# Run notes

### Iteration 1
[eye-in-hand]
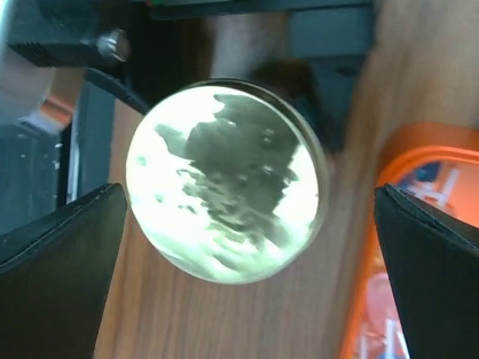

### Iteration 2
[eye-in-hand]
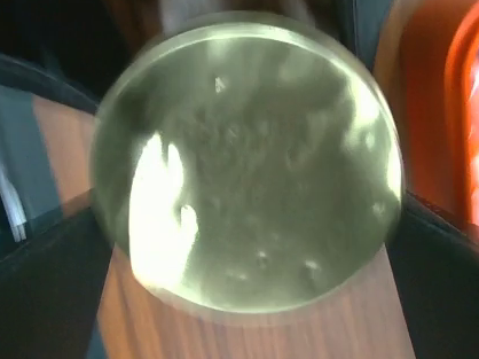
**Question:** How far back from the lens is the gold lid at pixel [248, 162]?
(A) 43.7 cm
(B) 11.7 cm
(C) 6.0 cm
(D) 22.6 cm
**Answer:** (B) 11.7 cm

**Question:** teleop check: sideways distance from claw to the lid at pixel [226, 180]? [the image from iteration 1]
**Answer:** Left: 0.8 cm

